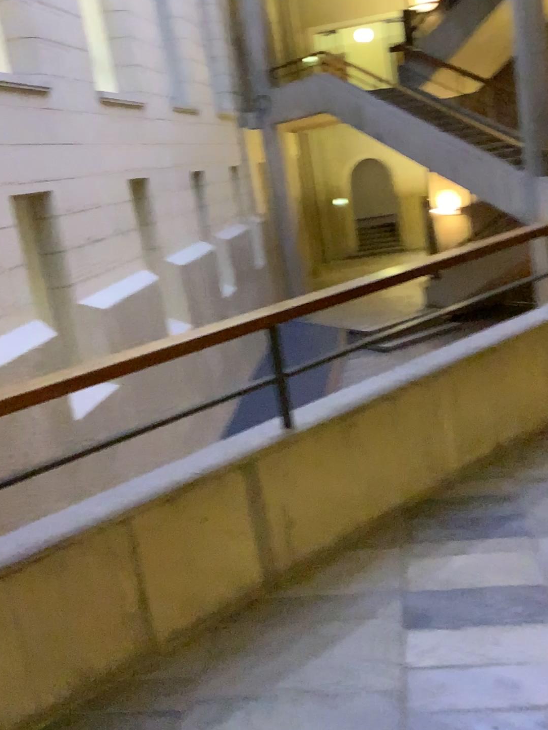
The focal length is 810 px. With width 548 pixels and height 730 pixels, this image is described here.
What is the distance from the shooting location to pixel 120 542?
2.49 m

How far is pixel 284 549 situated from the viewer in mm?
2926

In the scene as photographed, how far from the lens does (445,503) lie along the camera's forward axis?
3243 millimetres

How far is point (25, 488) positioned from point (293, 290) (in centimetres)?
130

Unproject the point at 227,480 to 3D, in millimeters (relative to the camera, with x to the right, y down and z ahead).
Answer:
(-155, 390, 2753)

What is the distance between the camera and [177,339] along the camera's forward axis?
2594mm

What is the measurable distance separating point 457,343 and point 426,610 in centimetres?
147

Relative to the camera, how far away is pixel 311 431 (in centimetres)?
299

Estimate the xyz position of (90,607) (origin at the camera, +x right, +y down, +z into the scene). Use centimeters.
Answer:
(-54, 71, 244)

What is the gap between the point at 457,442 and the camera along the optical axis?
11.6 feet

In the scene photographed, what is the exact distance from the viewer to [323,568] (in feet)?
9.48

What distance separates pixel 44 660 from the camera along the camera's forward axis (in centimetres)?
235

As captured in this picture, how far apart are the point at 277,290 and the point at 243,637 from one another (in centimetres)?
131

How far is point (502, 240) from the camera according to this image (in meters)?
3.74

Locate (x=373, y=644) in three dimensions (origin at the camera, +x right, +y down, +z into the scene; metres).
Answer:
(0.29, 0.82, 2.41)

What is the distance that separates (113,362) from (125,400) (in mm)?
143
